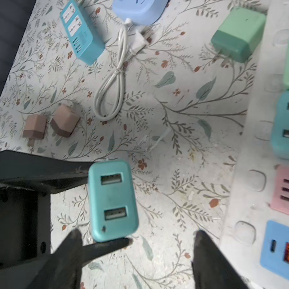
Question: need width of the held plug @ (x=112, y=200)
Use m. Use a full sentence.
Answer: To fit around the held plug @ (x=112, y=200), the fingers should spread 0.026 m.

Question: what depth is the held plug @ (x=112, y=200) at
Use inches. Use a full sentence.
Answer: The distance from the camera to the held plug @ (x=112, y=200) is 4.8 in.

